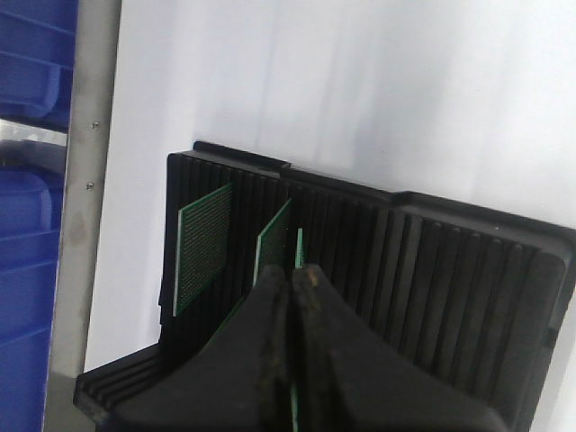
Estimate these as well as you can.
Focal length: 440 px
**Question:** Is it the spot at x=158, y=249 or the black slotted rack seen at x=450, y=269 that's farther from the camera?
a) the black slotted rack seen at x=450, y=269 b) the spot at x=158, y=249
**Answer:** b) the spot at x=158, y=249

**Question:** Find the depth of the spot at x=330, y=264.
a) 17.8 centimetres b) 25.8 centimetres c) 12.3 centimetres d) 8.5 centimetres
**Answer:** b) 25.8 centimetres

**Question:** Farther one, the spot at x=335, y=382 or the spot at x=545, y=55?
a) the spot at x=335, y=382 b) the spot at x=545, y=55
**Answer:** b) the spot at x=545, y=55

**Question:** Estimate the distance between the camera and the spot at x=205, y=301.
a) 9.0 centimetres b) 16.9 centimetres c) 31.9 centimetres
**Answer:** c) 31.9 centimetres

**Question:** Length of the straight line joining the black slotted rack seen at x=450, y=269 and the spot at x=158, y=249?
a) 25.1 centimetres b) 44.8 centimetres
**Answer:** a) 25.1 centimetres

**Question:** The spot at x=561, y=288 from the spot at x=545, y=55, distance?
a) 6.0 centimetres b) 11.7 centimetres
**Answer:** b) 11.7 centimetres

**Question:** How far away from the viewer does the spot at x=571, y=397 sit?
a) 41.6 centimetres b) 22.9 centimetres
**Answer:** b) 22.9 centimetres

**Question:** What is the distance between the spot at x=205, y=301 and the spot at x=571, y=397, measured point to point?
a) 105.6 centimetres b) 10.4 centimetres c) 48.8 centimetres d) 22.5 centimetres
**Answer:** d) 22.5 centimetres

